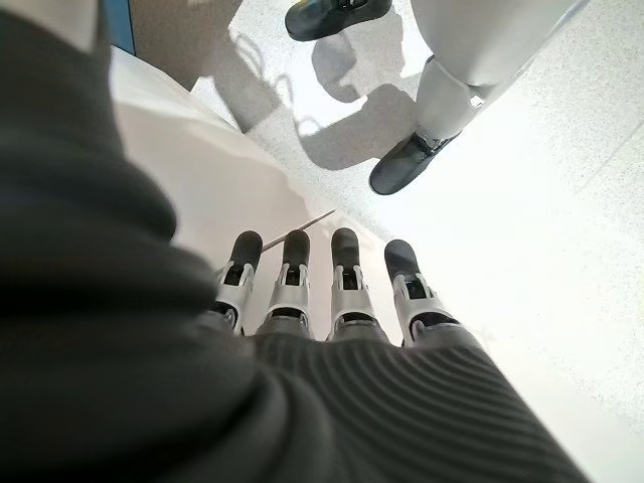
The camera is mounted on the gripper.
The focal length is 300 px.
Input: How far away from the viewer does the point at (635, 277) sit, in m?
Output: 0.475
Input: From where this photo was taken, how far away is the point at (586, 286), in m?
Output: 0.499
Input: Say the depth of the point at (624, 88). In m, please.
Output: 0.439
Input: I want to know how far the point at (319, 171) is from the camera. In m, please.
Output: 0.577
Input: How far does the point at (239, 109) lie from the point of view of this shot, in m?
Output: 0.589
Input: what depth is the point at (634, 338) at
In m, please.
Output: 0.492
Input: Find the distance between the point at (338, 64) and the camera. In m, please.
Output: 0.540
